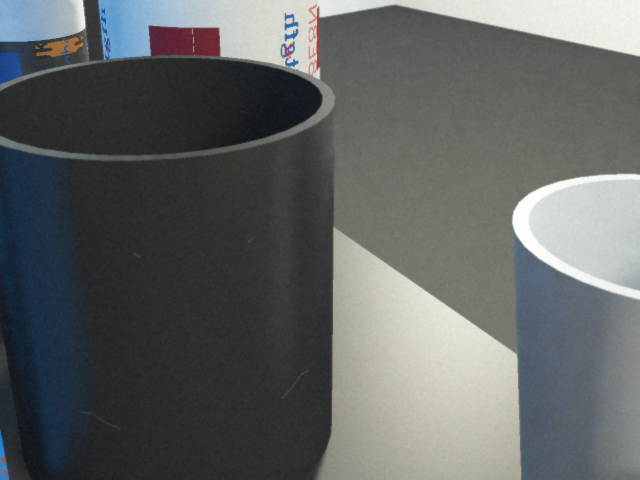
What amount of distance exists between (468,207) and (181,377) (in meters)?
1.798

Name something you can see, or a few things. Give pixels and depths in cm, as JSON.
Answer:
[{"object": "mug", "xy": [168, 268], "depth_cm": 19.7}]

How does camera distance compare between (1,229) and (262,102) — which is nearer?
(1,229)

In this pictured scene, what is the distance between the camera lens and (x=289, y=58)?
11.97 inches

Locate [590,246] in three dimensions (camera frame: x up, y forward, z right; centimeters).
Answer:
(-0.2, 21.7, 6.4)

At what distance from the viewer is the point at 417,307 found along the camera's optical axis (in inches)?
12.88

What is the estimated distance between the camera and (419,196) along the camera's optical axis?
202.5 cm

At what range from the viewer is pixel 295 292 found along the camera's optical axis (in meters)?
0.217

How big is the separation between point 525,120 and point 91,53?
117.5 cm

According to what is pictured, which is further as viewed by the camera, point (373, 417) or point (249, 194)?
point (373, 417)

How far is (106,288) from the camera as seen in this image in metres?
0.198

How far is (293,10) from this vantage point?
0.299m

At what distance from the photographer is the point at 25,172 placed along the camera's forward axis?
0.632 ft

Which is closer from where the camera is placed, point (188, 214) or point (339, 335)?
point (188, 214)

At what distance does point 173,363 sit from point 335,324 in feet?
0.381

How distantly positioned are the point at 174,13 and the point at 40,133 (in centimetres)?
6.3

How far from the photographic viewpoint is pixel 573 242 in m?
0.215

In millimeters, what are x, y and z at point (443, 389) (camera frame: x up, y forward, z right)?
(-46, 281, 38)
